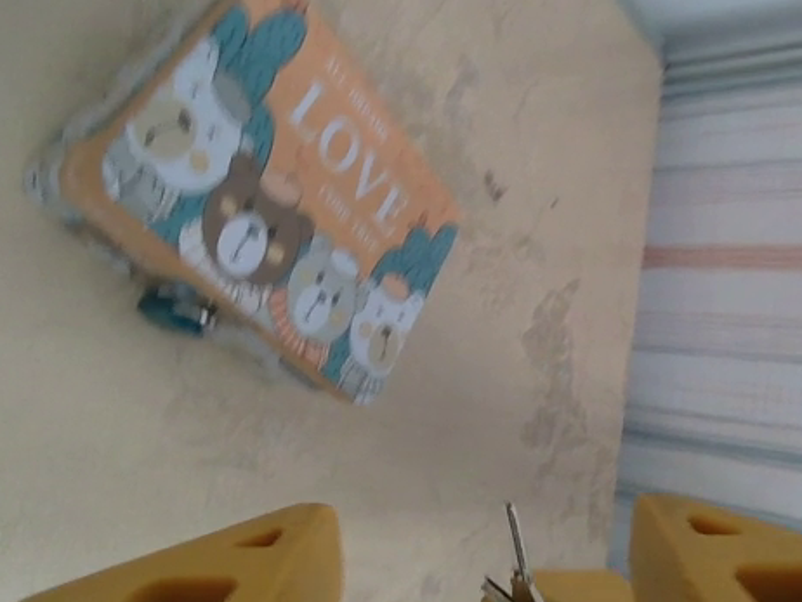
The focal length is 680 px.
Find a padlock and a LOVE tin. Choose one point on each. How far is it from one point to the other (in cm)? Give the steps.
Padlock: at (177, 313), depth ≈ 30.4 cm
LOVE tin: at (275, 188), depth ≈ 29.3 cm
Difference across the image ≈ 7.2 cm
Depth difference = 30.4 - 29.3 = 1.1 cm
Distance = sqrt(difference across the image^2 + depth difference^2) = sqrt(7.2^2 + 1.1^2) = 7.3 cm
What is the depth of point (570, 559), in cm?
68.1
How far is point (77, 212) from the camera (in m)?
0.268
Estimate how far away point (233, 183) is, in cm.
27.6
